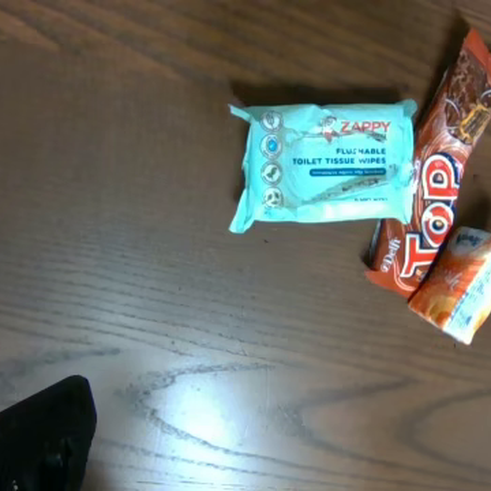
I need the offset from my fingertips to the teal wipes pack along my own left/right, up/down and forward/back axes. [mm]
right 18; up 4; forward 201
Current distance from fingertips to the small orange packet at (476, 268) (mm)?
222
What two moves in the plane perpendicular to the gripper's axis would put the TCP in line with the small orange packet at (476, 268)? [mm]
right 112; down 65
